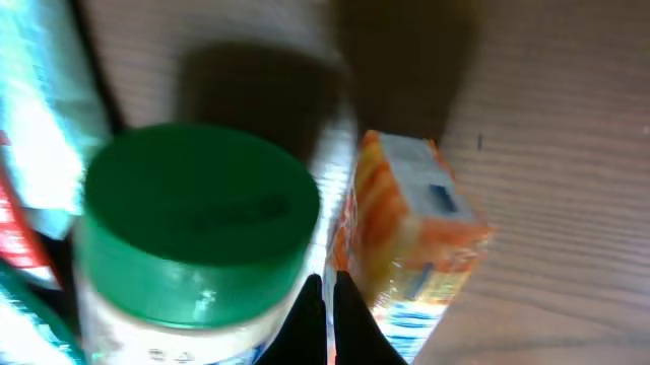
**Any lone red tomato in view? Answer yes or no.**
No

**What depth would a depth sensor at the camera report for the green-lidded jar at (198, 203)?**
It's 8.3 cm away.

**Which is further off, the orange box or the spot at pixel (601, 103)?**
Farther: the spot at pixel (601, 103)

